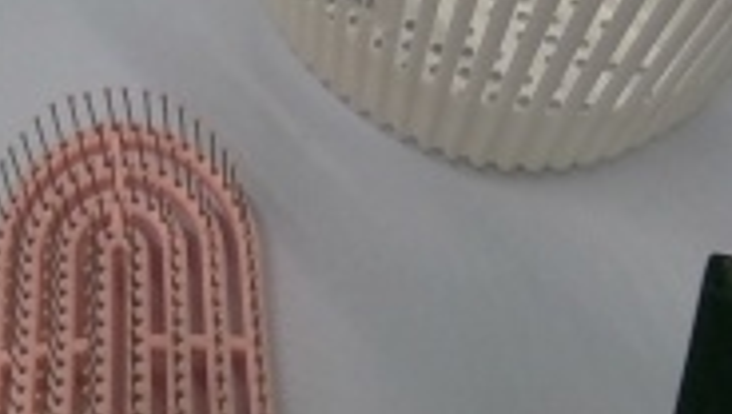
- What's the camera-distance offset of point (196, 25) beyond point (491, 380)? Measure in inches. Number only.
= 2.0
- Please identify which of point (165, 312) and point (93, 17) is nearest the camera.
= point (165, 312)
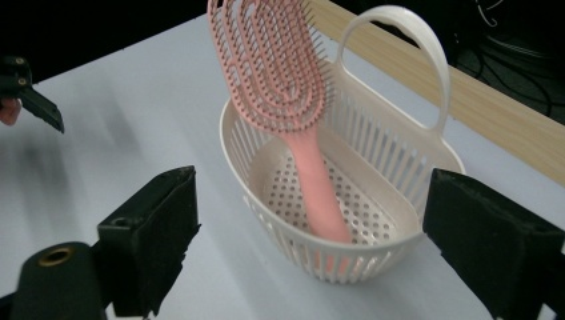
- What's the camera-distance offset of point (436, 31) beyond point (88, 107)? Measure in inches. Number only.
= 31.8
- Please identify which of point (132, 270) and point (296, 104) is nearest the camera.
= point (132, 270)
